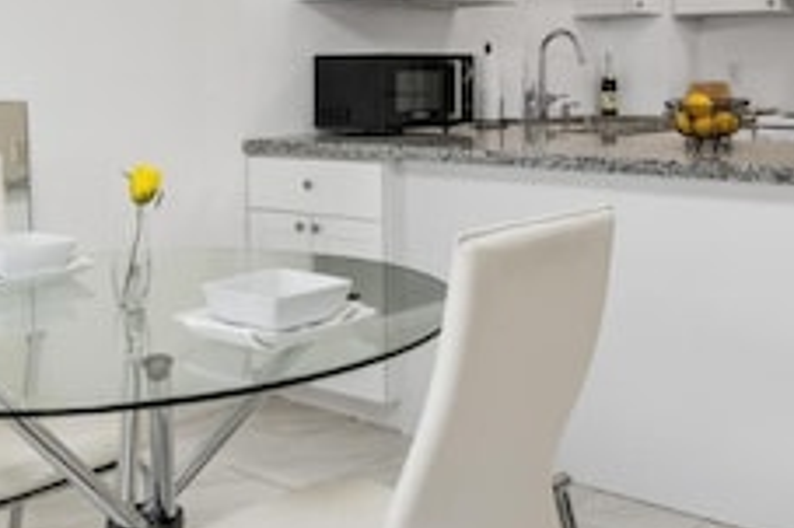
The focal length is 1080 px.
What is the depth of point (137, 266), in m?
2.125
